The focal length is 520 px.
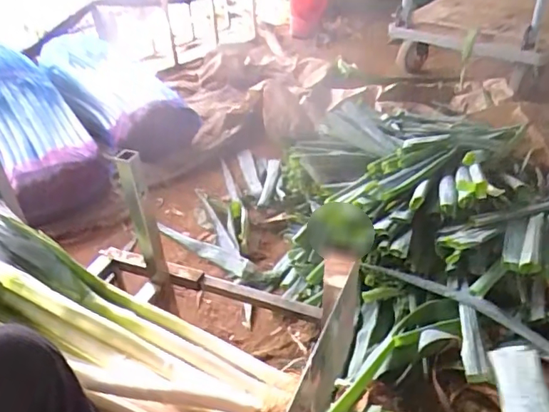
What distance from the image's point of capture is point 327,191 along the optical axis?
1165mm

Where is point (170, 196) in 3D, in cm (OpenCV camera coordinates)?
(-27.7, -2.6, 139.4)

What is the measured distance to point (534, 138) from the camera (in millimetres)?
1164

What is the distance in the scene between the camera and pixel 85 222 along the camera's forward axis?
4.365 feet

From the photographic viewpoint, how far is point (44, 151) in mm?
1349

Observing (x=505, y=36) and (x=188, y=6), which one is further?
(x=188, y=6)

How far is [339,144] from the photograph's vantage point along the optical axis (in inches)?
51.43

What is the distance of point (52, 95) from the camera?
5.060ft

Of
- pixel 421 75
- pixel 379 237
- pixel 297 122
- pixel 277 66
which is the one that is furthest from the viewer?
pixel 277 66

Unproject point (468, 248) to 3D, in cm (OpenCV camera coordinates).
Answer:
(34.1, 7.5, 91.8)

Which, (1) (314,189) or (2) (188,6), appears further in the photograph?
(2) (188,6)

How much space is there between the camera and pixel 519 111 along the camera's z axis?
48.41 inches

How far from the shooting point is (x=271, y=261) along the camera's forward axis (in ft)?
3.75

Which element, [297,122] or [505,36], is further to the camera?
[505,36]

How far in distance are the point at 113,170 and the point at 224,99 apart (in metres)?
0.49

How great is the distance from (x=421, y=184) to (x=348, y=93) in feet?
2.38

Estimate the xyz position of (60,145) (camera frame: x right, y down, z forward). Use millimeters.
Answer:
(-566, -161, 1382)

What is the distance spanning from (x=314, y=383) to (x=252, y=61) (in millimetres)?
1686

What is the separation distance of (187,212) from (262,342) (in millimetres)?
475

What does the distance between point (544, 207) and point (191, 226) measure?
0.78m

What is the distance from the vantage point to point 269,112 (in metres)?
1.42

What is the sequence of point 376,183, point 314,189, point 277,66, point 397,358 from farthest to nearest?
point 277,66
point 314,189
point 376,183
point 397,358

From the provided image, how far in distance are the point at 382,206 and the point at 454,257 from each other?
167 millimetres
